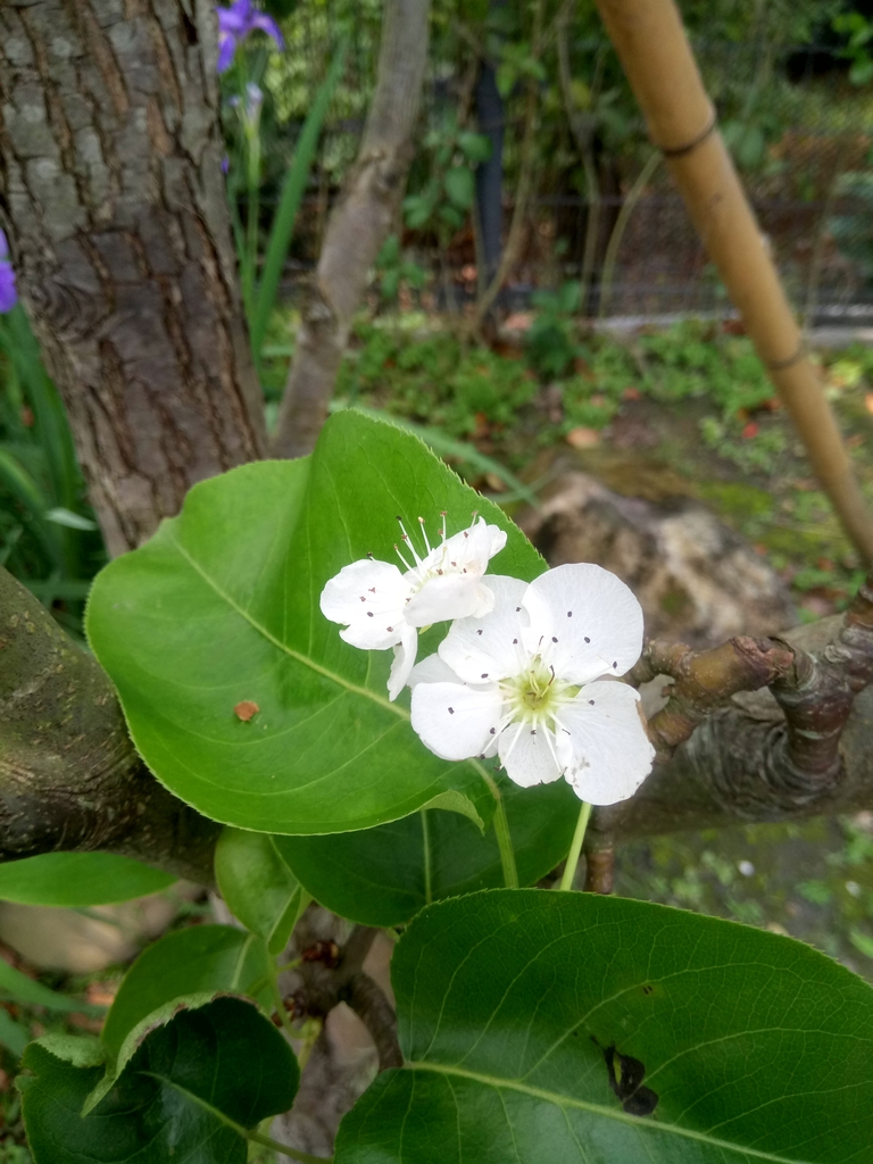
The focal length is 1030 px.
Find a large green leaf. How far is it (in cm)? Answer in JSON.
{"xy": [283, 641], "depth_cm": 18.6}
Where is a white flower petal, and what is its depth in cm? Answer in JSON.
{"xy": [607, 742], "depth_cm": 14.9}
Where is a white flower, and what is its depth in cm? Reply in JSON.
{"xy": [543, 683], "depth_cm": 15.9}
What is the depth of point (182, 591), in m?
0.20
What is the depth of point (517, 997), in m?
0.15
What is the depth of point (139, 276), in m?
0.25
